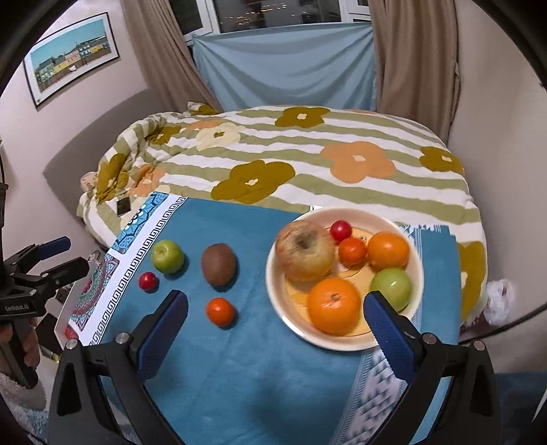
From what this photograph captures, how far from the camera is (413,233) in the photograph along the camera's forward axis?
0.921 ft

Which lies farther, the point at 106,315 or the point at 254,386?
the point at 106,315

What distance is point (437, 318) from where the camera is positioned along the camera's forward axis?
19.6 cm

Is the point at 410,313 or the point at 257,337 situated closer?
the point at 410,313

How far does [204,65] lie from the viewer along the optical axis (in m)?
1.16

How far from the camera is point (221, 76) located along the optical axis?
123.5 centimetres

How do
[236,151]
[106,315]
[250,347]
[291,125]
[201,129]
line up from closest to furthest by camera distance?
[250,347] < [106,315] < [236,151] < [291,125] < [201,129]

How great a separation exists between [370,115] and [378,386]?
113.0 centimetres

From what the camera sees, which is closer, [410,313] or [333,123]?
[410,313]

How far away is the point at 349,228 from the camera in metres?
0.28

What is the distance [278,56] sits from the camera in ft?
3.42

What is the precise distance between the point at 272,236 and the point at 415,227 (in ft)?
0.78

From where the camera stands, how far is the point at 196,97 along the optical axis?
136.9cm

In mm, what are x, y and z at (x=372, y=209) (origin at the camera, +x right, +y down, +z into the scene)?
(291, -74, 571)

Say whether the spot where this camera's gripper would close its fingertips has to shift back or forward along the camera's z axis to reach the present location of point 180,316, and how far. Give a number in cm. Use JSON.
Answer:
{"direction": "back", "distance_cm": 3.3}

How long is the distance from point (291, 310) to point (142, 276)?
0.24 meters

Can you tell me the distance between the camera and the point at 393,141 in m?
0.75

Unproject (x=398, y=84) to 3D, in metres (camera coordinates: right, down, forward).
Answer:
(0.724, -0.869, 0.819)

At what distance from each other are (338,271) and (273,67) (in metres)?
1.48

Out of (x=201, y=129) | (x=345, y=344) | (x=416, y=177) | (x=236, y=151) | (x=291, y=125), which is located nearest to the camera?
(x=345, y=344)

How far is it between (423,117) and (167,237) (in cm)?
150.1

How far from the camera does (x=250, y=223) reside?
0.36m

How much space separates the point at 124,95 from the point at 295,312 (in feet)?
5.90

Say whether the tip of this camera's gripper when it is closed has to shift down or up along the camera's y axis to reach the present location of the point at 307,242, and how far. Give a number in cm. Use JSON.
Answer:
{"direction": "up", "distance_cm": 2.8}

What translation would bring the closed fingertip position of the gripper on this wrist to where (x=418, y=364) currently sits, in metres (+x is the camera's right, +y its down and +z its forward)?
(0.052, 0.012, -0.077)

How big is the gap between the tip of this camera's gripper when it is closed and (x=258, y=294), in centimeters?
15.2

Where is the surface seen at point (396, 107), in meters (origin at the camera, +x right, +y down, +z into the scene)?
(0.758, -0.784, 0.955)
